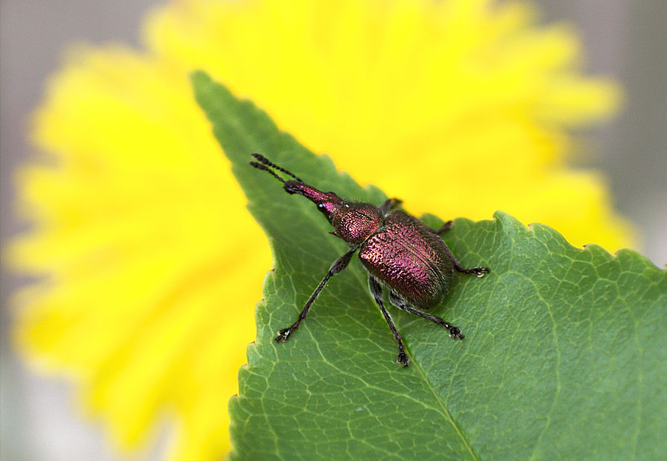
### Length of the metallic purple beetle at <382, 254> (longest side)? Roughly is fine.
10 millimetres

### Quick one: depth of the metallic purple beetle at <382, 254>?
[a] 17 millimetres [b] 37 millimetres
b

